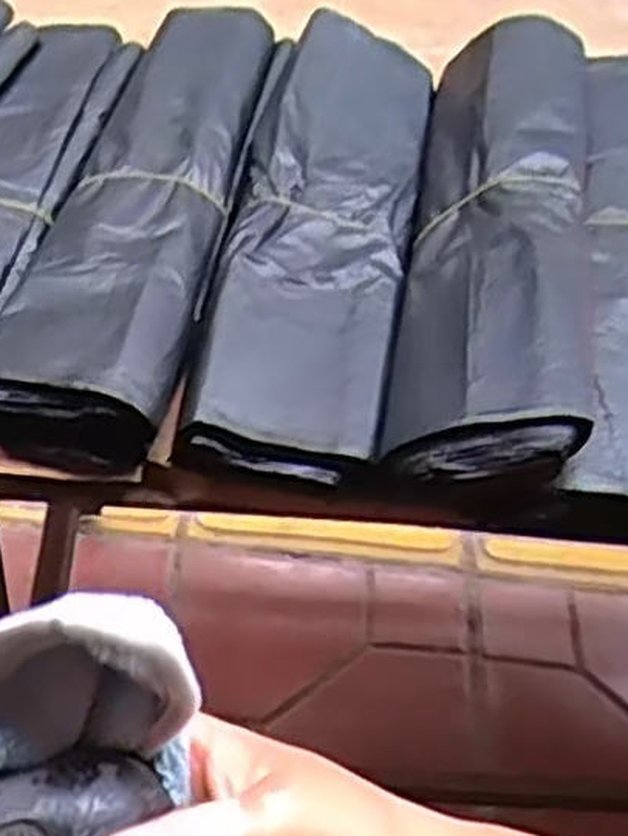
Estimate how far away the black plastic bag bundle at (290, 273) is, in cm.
54.4
